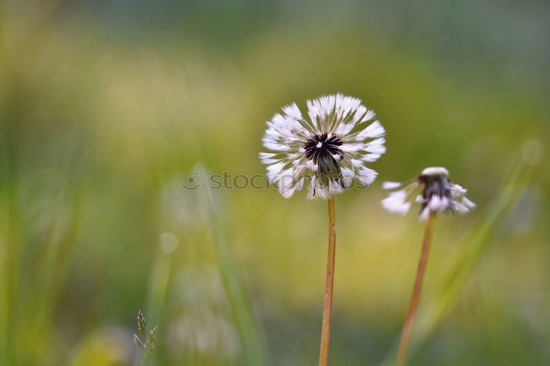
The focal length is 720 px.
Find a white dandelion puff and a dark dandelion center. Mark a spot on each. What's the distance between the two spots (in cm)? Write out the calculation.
White dandelion puff: pixel (322, 147), depth ≈ 22.3 cm
Dark dandelion center: pixel (325, 155), depth ≈ 22.3 cm
Gap in the image plane ≈ 0.3 cm
Depth gap = 22.3 − 22.3 = 0.0 cm
Distance = √(gap in the image plane² + depth gap²) = √(0.3² + 0.0²) = 0.3 cm
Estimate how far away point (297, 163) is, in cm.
22.8
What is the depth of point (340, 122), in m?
0.230
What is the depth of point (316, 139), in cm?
22.6
